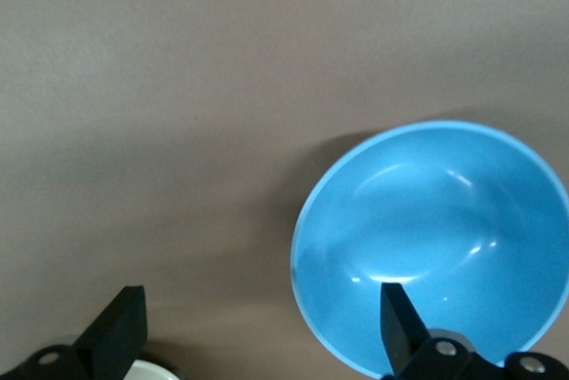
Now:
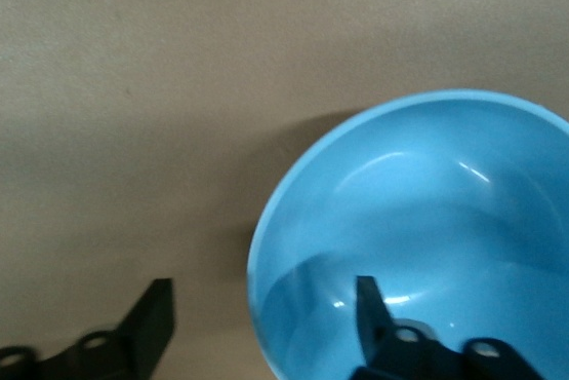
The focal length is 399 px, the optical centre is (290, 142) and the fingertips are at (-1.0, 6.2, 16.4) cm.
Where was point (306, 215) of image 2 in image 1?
[332, 212]
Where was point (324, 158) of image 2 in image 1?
[345, 168]
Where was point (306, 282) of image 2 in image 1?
[331, 262]
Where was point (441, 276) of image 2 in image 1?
[435, 261]
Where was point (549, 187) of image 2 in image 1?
[516, 190]
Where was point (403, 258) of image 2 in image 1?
[406, 246]
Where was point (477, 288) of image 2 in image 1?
[463, 269]
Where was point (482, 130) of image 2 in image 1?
[466, 149]
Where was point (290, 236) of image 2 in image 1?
[320, 229]
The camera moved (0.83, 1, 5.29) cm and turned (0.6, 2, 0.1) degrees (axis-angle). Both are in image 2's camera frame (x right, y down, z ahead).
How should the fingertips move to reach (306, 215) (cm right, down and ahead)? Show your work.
Match in image 1: (332, 212)
Lens distortion: small, but the parallax is too slight for a reliable depth
Depth by eye ≈ 17.6 cm
Right of the camera = (x − centre x) × depth / focal length = (306 − 290) × 17.6 / 399 = 0.7 cm
Down from the camera = (y − centre y) × depth / focal length = (215 − 142) × 17.6 / 399 = 3.2 cm
From the fingertips = (right, down, depth) − fingertips = (0.7, 3.2, 17.6) − (-1.0, 6.2, 16.4) = (1.7, -3.0, 1.2) cm
Would closing now pinch that exact spot? no
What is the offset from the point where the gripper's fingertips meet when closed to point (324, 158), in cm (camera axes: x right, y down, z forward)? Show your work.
Match in image 1: (345, 168)
Lens distortion: small
Without the rotation = (345, 168) rotated by (-0.6, -2, -0.1) degrees = (331, 172)
Parallax in y = 172 − 158 = 14 px
Pixels from centre = 172 − 142 = 30 px
Depth = (focal length × move down − pixels from centre × move ahead) / parallax = (399 × 1 − 30 × 5.29) / 14 = (399 − 158.7) / 14 = 240.3 / 14 = 17.2 cm
Right of the camera = (x − centre x) × depth / focal length = (324 − 290) × 17.2 / 399 = 1.5 cm
Down from the camera = (y − centre y) × depth / focal length = (158 − 142) × 17.2 / 399 = 0.7 cm
From the fingertips = (right, down, depth) − fingertips = (1.5, 0.7, 17.2) − (-1.0, 6.2, 16.4) = (2.5, -5.5, 0.8) cm
Would closing now pinch that exact spot? no
